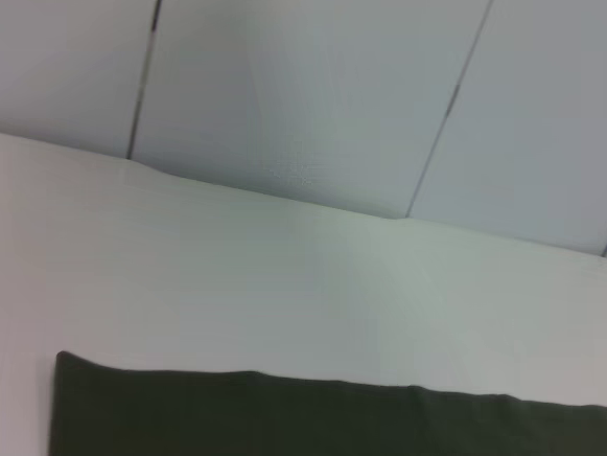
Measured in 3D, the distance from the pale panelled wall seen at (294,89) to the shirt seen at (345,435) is 0.474 meters.
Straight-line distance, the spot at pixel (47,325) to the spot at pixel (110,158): 0.362 meters.
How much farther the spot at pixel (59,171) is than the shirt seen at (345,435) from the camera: 0.268 meters.
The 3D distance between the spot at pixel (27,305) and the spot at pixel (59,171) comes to 0.271 meters.
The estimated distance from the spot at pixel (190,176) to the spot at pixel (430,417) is 0.455 meters.
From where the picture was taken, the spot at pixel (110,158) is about 0.766 meters away.
